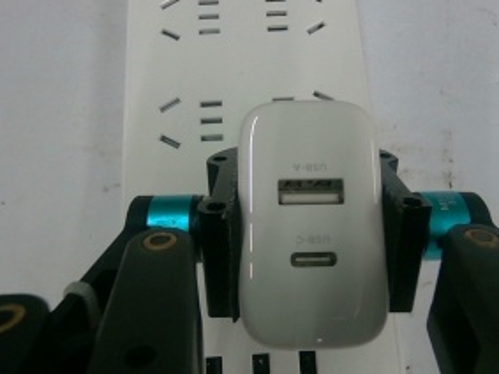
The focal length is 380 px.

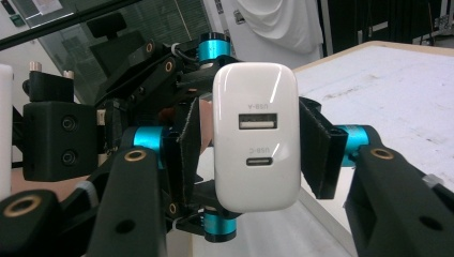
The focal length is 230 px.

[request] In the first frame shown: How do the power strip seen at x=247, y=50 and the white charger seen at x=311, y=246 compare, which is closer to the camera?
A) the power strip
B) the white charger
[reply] B)
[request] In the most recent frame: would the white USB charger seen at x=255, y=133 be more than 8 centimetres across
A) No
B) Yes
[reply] A)
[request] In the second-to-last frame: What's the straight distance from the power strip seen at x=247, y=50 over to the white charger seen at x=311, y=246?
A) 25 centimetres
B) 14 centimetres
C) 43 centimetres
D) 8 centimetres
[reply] D)
